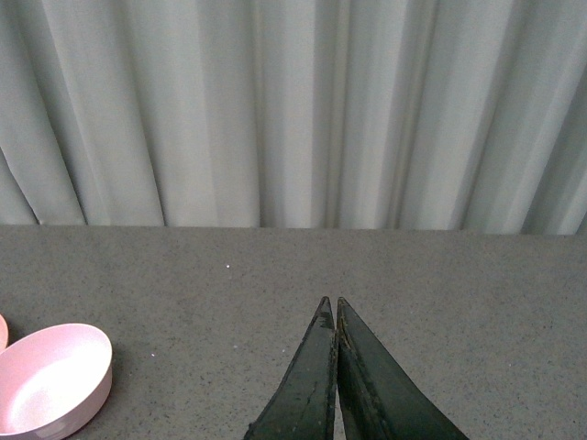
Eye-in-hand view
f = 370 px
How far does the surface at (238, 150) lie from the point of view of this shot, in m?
0.589 metres
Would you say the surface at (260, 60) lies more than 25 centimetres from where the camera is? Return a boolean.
True
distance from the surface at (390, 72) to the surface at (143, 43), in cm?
35.6 centimetres
